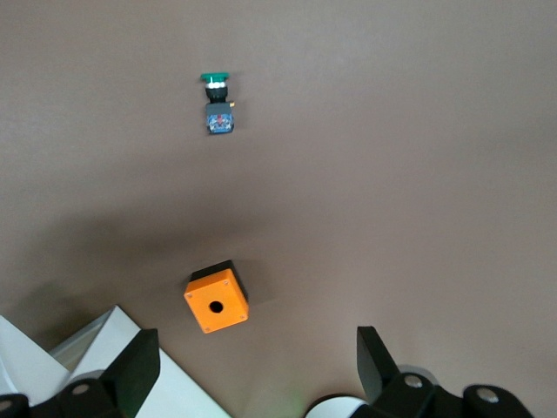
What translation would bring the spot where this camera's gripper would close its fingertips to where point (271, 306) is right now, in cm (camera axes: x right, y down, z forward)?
(-0.4, 10.9, 42.4)

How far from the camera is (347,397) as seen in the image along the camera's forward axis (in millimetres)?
643

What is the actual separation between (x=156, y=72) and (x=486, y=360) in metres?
0.779

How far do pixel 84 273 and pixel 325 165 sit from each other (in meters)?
0.425

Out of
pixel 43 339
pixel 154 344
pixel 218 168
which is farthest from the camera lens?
pixel 43 339

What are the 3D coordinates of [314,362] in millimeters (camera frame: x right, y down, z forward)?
(65, 288, 635)

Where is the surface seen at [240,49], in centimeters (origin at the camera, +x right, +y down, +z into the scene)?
(-5.4, -21.7, 45.1)

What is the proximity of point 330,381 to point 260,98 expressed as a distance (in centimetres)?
53.8

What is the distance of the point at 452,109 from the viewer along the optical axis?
1.618 ft

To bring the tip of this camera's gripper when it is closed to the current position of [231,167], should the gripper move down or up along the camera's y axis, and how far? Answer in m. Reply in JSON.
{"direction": "up", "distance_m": 0.123}

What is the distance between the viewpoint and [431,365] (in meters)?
0.654

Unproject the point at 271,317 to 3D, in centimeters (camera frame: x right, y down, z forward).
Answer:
(-1.5, 18.9, 59.5)

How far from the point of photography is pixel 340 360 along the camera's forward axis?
636 mm

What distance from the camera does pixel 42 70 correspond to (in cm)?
44.5

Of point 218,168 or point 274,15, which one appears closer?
point 274,15

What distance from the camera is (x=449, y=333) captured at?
0.631 meters

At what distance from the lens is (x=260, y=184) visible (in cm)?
51.4

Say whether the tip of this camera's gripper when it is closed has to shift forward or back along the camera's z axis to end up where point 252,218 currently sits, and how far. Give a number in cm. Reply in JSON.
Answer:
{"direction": "forward", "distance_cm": 36.8}

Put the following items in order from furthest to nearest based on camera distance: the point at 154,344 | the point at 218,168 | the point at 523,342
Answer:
the point at 523,342, the point at 218,168, the point at 154,344

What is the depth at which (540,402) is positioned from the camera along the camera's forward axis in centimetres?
70.3

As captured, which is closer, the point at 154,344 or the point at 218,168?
the point at 154,344

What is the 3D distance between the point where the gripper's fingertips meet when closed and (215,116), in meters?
0.351

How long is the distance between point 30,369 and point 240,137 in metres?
0.397

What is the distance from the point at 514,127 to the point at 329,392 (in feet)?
1.879

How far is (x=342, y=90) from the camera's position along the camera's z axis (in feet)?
1.561

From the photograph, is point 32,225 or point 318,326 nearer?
point 32,225

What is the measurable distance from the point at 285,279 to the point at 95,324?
1.062 feet
